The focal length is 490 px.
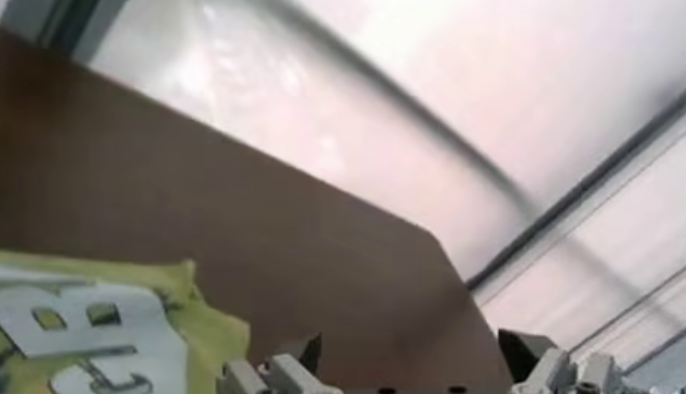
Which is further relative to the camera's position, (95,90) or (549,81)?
(549,81)

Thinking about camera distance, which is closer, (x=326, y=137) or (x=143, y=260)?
(x=143, y=260)

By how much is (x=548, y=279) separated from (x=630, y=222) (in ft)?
0.974

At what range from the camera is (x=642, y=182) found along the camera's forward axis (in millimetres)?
1244

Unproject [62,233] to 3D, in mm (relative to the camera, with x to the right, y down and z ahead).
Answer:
(-194, 26, 358)

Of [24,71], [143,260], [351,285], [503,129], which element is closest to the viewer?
[143,260]

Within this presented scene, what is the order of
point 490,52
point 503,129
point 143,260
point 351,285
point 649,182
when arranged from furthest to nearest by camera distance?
point 649,182 > point 503,129 > point 490,52 > point 351,285 > point 143,260

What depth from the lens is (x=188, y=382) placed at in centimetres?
33.2

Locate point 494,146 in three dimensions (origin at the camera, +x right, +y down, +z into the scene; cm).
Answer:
(33.6, -11.1, 105.1)

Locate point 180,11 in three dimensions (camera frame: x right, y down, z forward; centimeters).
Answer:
(-22.2, -25.6, 71.5)

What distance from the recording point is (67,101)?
0.463 m

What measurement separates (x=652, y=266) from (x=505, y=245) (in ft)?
2.242

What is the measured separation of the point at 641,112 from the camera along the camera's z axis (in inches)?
42.86

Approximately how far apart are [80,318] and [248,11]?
0.546 metres

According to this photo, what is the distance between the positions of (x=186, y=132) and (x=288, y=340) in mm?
265

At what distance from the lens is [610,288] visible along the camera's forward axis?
1592mm

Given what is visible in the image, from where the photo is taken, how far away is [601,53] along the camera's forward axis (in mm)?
942

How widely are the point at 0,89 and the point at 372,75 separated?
566mm

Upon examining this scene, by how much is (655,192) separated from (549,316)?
0.567 m

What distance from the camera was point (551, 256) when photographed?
136.7 cm

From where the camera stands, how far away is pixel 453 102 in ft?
3.103

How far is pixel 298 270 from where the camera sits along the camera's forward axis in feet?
1.676
